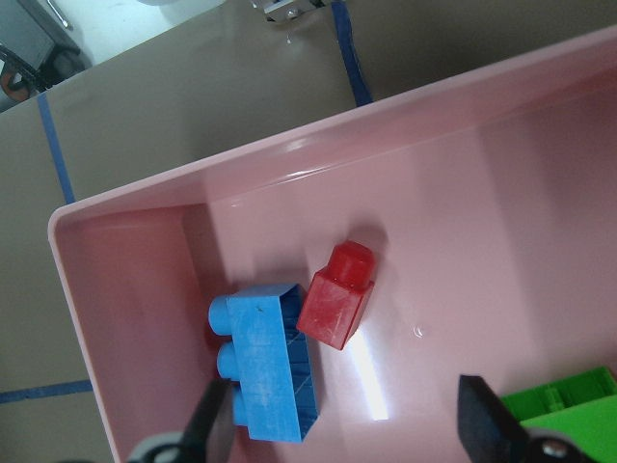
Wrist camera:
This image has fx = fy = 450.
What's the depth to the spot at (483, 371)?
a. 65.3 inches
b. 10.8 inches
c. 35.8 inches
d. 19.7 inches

b

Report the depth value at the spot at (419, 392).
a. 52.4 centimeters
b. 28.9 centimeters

b

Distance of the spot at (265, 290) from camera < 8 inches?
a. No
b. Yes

a

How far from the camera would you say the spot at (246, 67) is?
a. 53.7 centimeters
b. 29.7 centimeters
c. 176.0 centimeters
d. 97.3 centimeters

b

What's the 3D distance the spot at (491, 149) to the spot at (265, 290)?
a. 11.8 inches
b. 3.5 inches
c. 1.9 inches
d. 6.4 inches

d

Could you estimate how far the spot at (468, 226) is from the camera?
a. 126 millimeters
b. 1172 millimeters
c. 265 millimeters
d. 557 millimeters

c

